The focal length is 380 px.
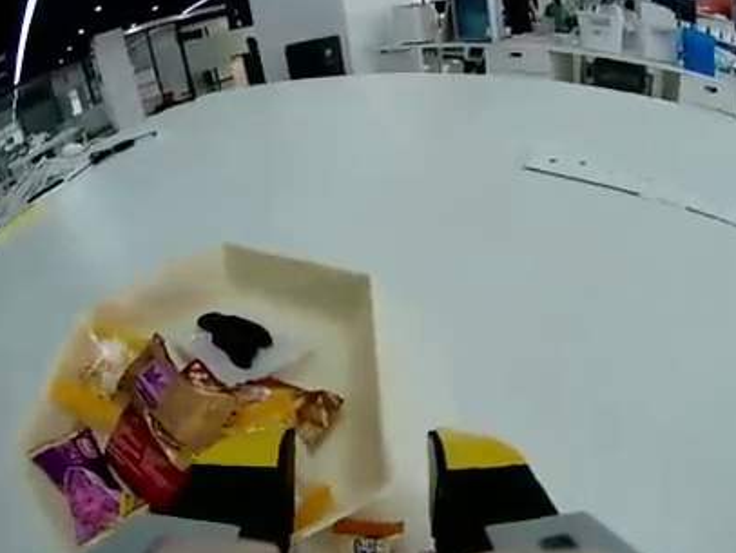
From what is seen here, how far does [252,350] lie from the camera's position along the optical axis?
18.1 centimetres

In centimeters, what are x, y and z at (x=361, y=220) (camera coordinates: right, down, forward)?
(-0.5, -4.6, 31.4)

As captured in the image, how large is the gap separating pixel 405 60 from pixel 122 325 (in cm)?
300.1

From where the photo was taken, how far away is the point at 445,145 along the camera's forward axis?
436 millimetres

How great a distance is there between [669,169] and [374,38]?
282.2 centimetres

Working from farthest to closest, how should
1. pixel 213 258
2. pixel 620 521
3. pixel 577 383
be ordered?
pixel 213 258, pixel 577 383, pixel 620 521

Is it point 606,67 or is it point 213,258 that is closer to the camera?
point 213,258

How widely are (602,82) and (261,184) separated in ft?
9.972

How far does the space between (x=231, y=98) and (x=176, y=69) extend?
561.4 cm

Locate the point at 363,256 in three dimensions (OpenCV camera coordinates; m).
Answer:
(-0.003, -0.014, 0.272)

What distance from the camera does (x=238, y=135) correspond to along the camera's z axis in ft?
2.170

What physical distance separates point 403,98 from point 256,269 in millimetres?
594

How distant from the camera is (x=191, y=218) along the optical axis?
0.374 m

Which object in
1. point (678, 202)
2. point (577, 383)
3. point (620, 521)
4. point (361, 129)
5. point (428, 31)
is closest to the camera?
point (620, 521)

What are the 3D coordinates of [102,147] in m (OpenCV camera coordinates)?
(-0.877, -0.418, 0.991)

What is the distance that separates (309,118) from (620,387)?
661mm

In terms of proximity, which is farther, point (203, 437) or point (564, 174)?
point (564, 174)

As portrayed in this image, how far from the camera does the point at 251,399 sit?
5.97 inches

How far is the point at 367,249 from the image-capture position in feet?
0.911

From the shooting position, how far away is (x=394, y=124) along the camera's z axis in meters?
0.542

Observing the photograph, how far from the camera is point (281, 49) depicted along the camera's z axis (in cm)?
273.1

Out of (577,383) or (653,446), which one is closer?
(653,446)

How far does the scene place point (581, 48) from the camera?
1609 mm
